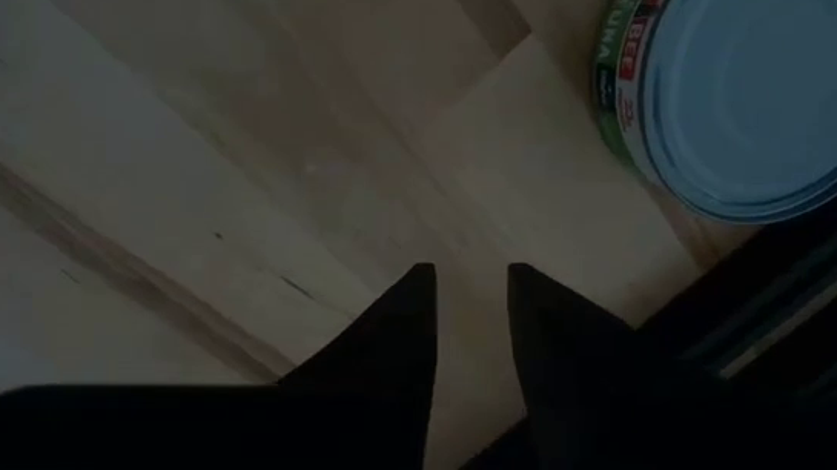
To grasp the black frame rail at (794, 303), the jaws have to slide right.
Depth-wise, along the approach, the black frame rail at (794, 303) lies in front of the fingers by 2 inches.
